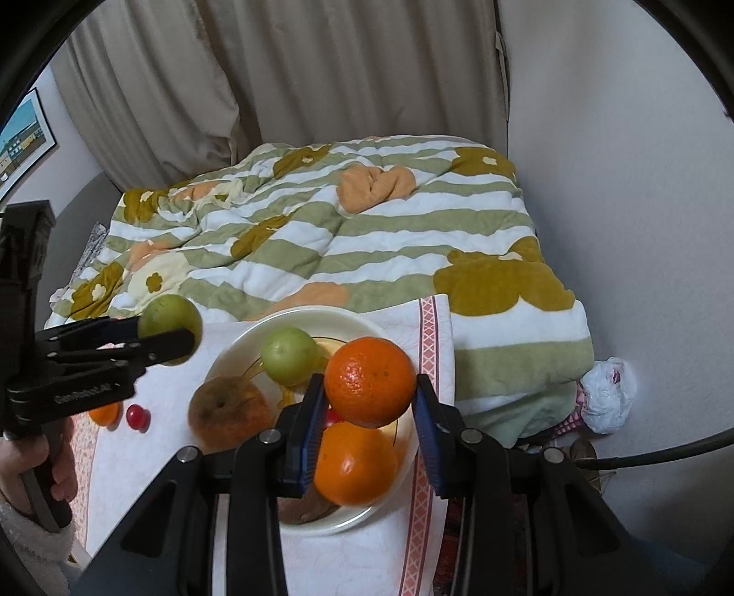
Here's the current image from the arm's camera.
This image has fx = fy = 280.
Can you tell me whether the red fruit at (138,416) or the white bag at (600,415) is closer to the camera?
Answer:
The red fruit.
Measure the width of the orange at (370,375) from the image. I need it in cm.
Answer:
Around 3.5 cm.
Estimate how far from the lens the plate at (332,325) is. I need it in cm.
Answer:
Around 26.3 cm.
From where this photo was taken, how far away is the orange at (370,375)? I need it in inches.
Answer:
Around 4.0 in.
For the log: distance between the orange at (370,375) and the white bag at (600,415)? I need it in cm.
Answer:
Around 58.5 cm.
